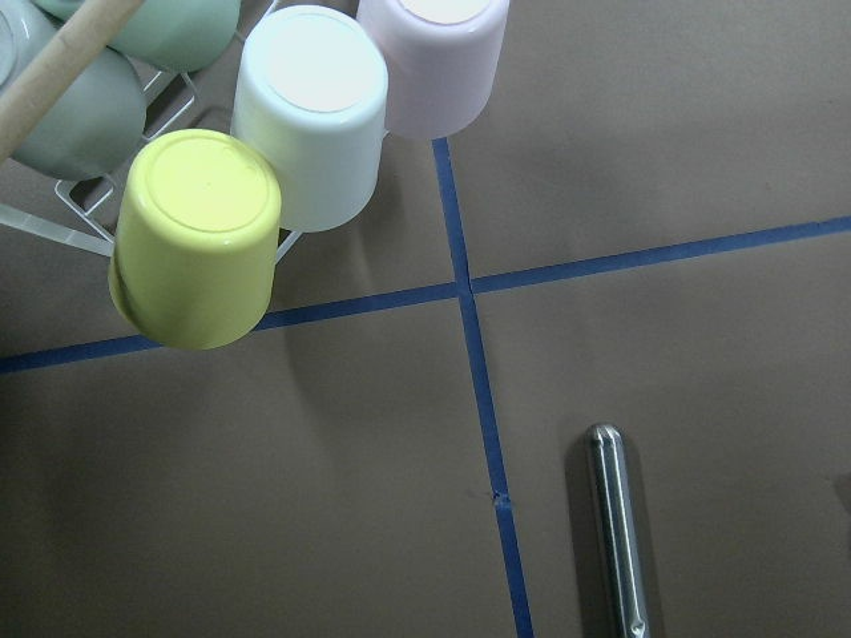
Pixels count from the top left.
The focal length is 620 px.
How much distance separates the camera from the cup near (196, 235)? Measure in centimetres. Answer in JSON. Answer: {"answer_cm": 23.0}
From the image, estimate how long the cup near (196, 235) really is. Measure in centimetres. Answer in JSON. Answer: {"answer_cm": 9.8}
